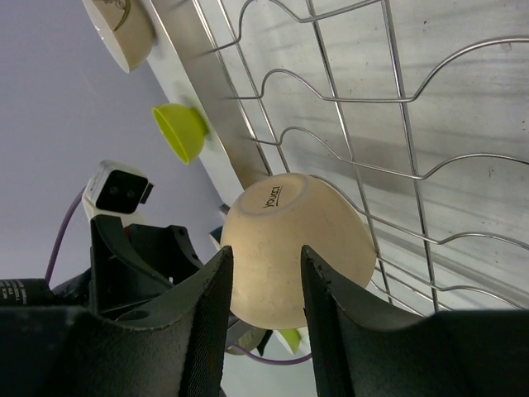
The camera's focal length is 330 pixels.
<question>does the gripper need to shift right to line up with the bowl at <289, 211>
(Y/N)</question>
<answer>Y</answer>
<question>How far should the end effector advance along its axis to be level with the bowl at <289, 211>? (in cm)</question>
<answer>3.4cm</answer>
